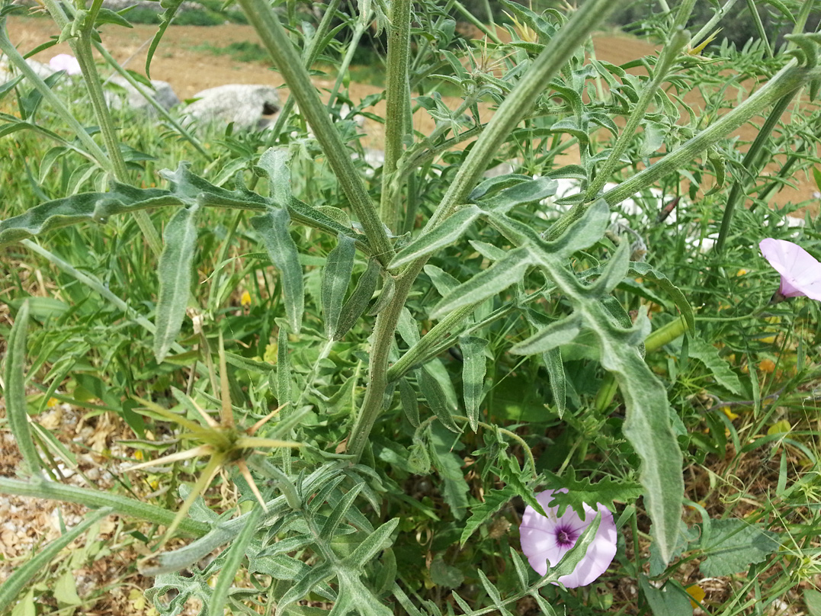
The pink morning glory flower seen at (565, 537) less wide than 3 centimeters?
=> no
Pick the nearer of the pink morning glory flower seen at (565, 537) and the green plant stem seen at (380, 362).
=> the green plant stem
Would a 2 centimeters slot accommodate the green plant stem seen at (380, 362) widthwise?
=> yes
